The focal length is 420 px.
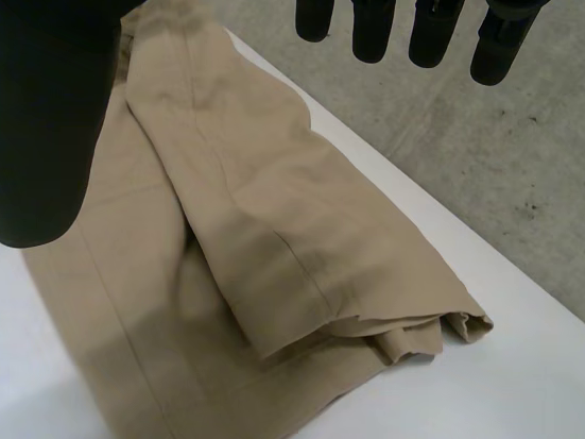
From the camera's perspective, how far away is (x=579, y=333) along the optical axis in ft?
1.671

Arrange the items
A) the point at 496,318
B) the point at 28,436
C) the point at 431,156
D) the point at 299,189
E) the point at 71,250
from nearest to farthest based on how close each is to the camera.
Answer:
1. the point at 28,436
2. the point at 71,250
3. the point at 299,189
4. the point at 496,318
5. the point at 431,156

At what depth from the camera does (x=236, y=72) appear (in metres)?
0.366

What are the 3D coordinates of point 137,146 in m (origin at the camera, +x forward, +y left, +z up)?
(0.296, 0.110, 0.052)

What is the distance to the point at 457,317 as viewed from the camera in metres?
0.336

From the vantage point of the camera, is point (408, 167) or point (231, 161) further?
point (408, 167)

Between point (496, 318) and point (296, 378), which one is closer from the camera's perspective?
point (296, 378)

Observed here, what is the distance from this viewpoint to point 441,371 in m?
0.309

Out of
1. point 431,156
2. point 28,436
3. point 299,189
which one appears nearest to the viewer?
point 28,436

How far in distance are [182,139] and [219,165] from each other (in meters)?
0.034

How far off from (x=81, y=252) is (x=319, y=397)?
152 mm

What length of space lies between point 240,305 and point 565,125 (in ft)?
1.652

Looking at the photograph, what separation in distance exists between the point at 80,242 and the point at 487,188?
0.541m

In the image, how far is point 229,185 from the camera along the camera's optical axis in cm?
29.6

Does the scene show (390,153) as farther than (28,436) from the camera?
Yes

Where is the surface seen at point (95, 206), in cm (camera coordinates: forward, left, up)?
(24.7, 11.7, 0.8)

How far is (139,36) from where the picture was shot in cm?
34.5

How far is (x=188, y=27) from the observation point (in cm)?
36.9

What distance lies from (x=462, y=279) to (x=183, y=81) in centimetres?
34.8

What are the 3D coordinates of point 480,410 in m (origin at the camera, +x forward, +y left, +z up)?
(0.296, -0.133, -0.135)

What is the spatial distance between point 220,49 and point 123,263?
0.227 m

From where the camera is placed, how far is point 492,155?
582 millimetres

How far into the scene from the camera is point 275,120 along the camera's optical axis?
0.360 m
